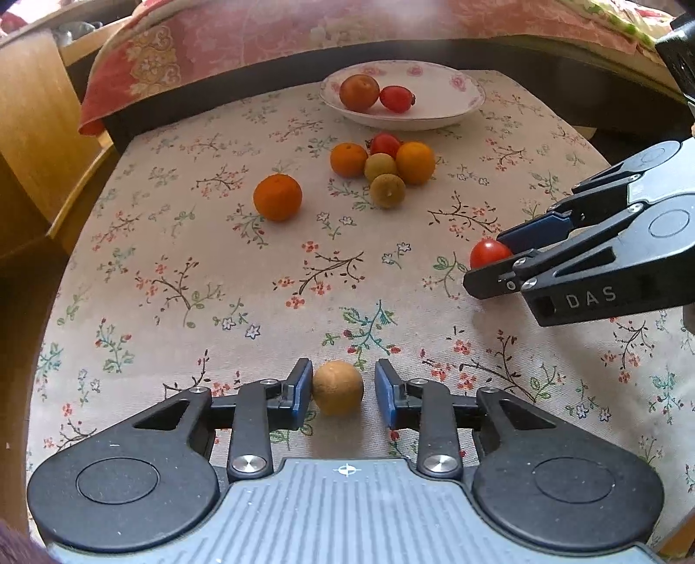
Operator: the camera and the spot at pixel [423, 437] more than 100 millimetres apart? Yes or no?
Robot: No
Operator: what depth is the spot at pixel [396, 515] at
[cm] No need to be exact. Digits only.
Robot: 5
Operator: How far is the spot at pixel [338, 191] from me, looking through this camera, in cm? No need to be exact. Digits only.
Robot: 25
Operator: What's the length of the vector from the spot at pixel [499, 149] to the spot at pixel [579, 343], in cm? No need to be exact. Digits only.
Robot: 20
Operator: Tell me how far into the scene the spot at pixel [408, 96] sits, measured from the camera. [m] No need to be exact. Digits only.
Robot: 0.29
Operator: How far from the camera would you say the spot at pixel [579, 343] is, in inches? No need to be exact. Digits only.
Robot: 6
